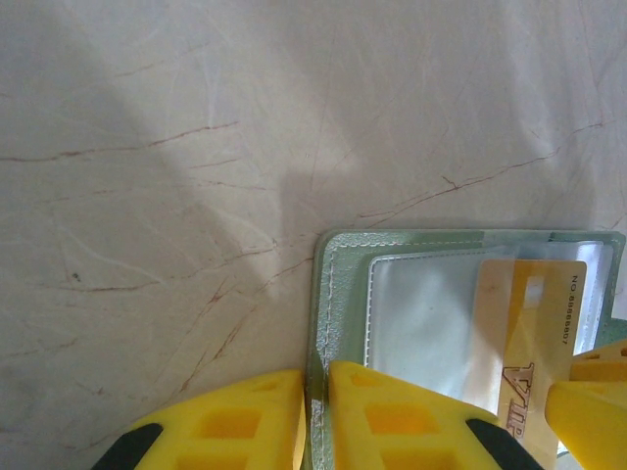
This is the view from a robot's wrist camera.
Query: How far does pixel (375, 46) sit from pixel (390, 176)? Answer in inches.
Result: Best guess: 1.2 in.
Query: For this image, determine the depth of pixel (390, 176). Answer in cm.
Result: It's roughly 9.8 cm from the lens.
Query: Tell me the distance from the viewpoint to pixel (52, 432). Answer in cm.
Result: That's 6.5 cm.
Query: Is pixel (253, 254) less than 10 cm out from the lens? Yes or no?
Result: Yes.
